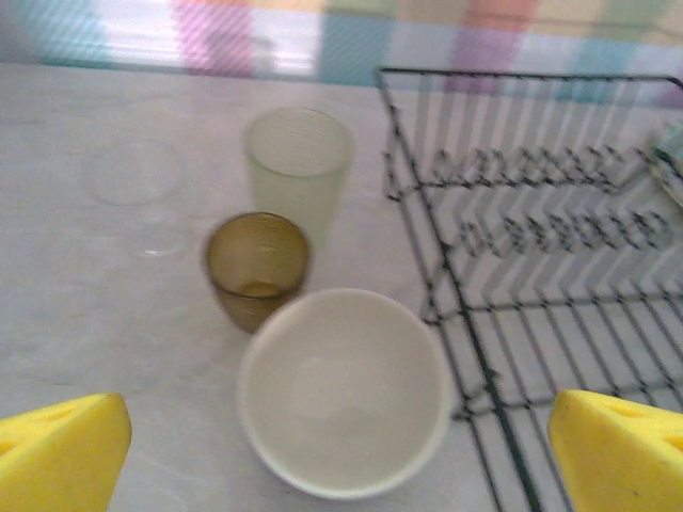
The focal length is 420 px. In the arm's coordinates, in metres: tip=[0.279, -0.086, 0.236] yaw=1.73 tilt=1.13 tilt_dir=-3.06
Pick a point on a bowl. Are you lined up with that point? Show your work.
Bowl: pixel (342, 390)
Where the gripper would land if lowered vertically: below the picture
Offset right in the picture ≈ 0.033 m
Offset up in the picture ≈ 0.078 m
Picture right, in the arm's axes = (cos(yaw), sin(yaw)) = (cos(1.73), sin(1.73)) = (-0.159, 0.987)
Picture up, in the arm's axes = (-sin(yaw), cos(yaw)) = (-0.987, -0.159)
Move = offset right × picture right + offset up × picture up = 0.033 × (-0.159, 0.987) + 0.078 × (-0.987, -0.159) = (-0.082, 0.020) m
New position = tip + move = (0.279, -0.086) + (-0.082, 0.020) = (0.197, -0.066) m
Length of the move = √((-0.082)² + 0.020²) = 0.084 m
Lined up (within 0.02 m)? 0.084 ≥ 0.02, so no
